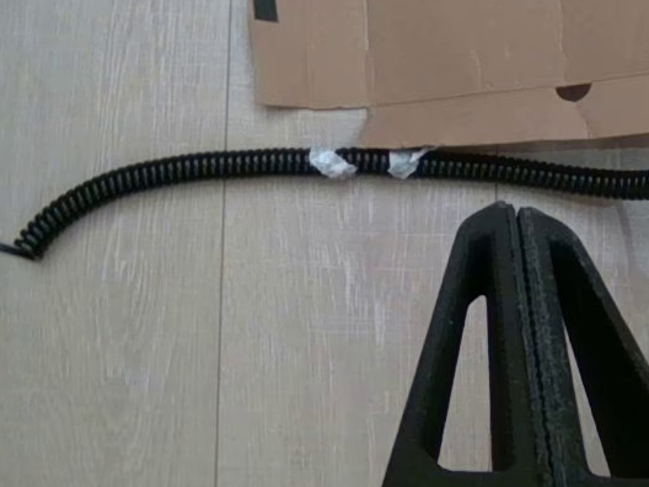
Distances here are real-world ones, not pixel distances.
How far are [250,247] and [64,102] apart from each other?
183mm

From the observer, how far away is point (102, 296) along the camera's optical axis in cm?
65.0

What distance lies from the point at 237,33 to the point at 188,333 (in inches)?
9.29

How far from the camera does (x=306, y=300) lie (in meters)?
0.63

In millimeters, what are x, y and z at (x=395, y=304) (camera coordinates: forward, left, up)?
(616, -56, -47)

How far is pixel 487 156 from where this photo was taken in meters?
0.59

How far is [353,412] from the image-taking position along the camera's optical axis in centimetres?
62.0

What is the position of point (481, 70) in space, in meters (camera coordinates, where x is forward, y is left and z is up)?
(0.576, -0.116, 0.127)

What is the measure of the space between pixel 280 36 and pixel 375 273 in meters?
0.20

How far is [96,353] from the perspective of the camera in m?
0.65

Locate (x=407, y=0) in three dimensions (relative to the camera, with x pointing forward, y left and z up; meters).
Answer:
(0.603, -0.064, 0.184)

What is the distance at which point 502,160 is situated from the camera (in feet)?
1.92

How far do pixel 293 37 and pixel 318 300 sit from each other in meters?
0.20

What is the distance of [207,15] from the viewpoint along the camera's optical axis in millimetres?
639

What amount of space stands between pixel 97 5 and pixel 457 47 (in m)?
0.28

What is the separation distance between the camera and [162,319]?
2.109 ft

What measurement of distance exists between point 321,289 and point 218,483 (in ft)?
0.57

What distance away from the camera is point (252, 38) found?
2.076 feet
